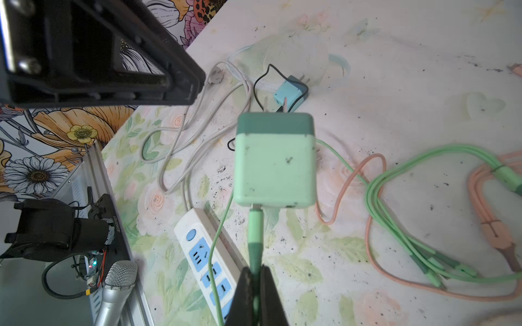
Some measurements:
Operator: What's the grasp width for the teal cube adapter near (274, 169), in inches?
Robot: Somewhere near 1.5 inches.
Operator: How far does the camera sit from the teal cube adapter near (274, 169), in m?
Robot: Somewhere near 0.085 metres.
